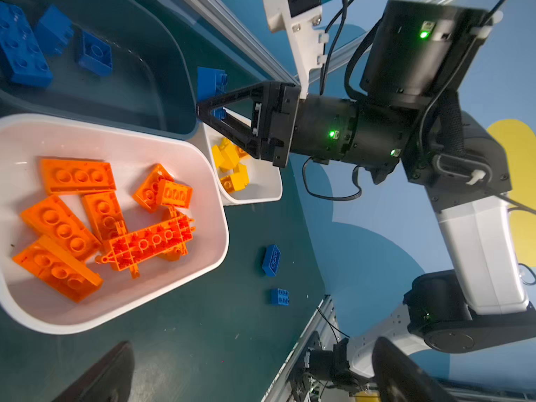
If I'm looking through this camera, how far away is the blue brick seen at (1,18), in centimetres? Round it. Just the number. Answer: 21
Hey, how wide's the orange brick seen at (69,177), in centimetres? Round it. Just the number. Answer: 3
